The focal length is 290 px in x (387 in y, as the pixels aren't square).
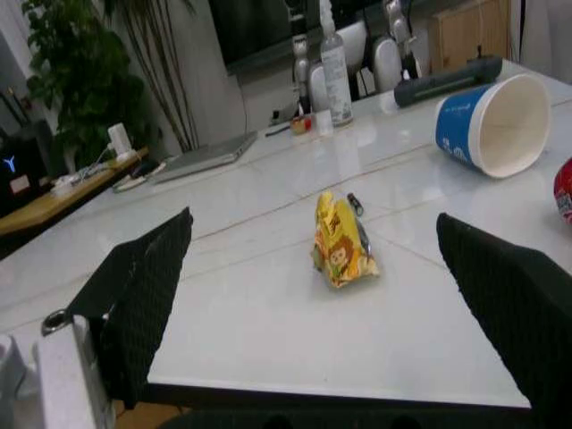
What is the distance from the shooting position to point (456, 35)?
185.6 centimetres

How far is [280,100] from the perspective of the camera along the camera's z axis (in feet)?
8.662

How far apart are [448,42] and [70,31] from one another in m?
3.063

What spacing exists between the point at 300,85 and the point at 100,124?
2264 mm

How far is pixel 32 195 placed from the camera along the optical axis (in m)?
1.734

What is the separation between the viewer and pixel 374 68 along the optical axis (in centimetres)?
101.6

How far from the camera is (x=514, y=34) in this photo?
1.772 m

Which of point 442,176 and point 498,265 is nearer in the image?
point 498,265

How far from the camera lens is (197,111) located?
2.903 metres

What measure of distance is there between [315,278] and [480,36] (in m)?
2.139

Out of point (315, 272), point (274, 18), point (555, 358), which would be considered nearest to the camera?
point (555, 358)

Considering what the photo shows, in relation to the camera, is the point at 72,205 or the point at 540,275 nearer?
the point at 540,275

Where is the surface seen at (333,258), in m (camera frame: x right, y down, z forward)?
(0.053, 0.034, 0.305)

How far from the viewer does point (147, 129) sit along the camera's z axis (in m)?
3.062

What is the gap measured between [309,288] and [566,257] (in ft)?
0.710

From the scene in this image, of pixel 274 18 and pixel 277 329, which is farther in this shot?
pixel 274 18

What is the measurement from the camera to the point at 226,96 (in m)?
2.776

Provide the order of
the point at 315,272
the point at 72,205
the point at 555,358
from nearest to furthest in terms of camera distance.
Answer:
1. the point at 555,358
2. the point at 315,272
3. the point at 72,205

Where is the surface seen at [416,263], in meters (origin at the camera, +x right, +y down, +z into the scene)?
(0.131, 0.035, 0.282)

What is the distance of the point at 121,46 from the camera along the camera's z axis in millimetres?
2599

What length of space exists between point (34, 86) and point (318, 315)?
336.1cm

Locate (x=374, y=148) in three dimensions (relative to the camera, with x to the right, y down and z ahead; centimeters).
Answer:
(17.1, -9.4, 54.4)

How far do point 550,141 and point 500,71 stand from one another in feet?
1.020
